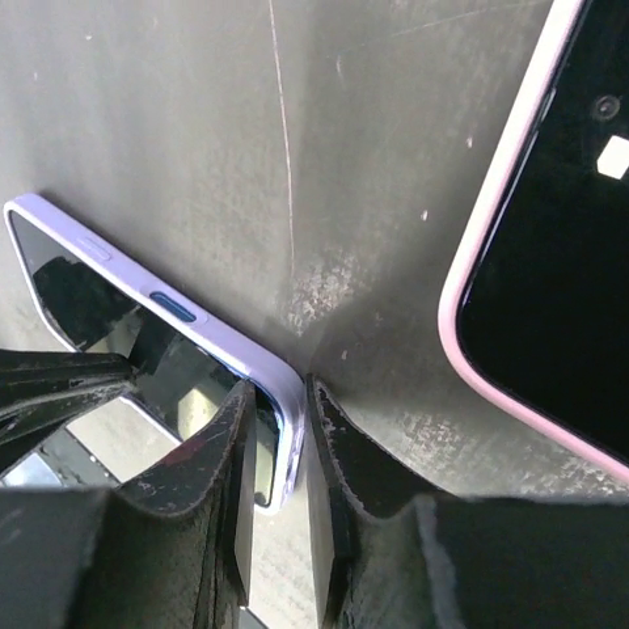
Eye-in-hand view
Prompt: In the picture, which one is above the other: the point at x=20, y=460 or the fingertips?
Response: The fingertips.

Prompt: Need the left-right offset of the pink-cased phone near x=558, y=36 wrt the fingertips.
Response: Right: 0.033 m.

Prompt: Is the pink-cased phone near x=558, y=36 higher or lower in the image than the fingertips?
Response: Higher.

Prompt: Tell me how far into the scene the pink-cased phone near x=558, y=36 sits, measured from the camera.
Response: 0.057 m.

